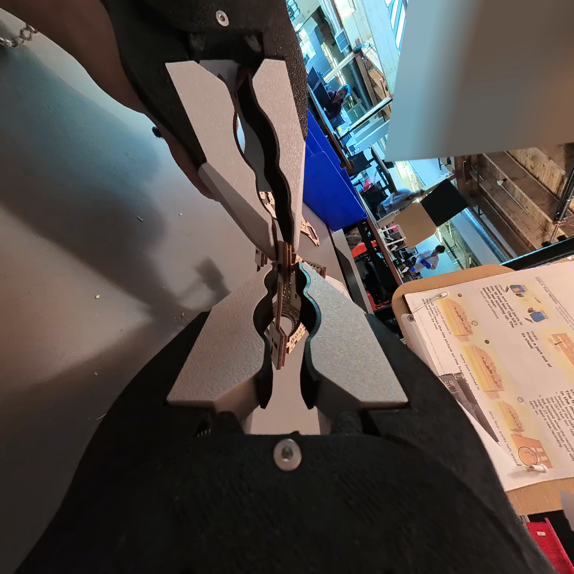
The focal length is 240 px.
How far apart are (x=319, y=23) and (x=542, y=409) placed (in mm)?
7196

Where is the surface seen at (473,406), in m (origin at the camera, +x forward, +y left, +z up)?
(0.347, -0.269, -0.172)

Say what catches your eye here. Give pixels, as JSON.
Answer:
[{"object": "wooden tower-leg assembly", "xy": [287, 321]}]

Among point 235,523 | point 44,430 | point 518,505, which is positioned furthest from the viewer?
point 518,505

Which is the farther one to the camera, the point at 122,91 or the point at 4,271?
the point at 122,91

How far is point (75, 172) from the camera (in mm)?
153

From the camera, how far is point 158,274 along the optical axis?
17.1 centimetres

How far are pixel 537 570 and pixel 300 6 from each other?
286.06 inches

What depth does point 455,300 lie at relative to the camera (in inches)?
16.88

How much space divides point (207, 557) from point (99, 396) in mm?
110

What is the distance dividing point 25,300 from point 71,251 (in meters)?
0.035

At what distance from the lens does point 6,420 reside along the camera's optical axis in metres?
0.090

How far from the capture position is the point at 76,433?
104mm

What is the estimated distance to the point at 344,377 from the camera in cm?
6.9

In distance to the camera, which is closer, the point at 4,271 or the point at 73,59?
the point at 4,271

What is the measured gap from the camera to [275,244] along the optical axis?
145mm

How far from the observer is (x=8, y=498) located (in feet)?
0.274

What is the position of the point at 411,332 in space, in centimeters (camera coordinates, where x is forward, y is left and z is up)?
(40.3, -20.9, -7.6)
